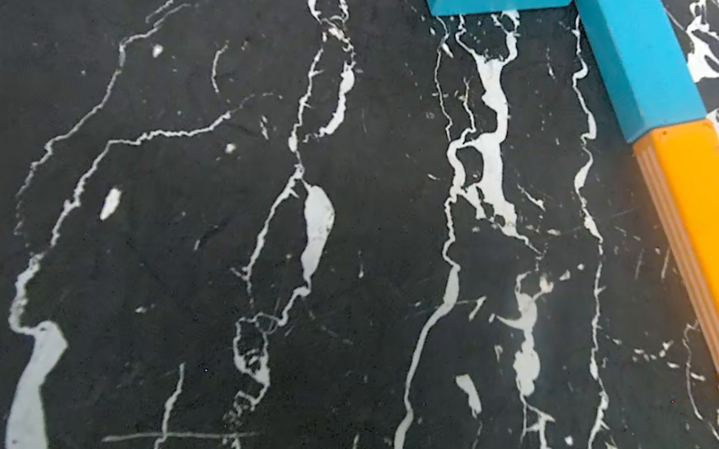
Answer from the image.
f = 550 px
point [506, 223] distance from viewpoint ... 17.8cm
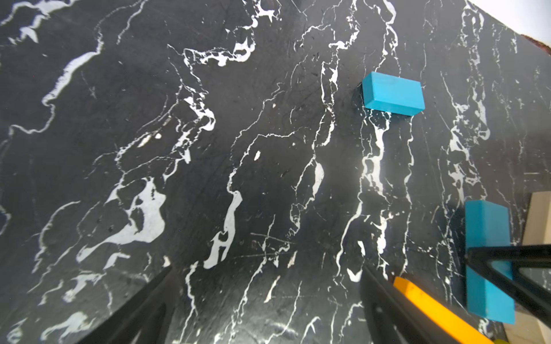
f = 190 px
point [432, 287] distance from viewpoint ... 16.5cm
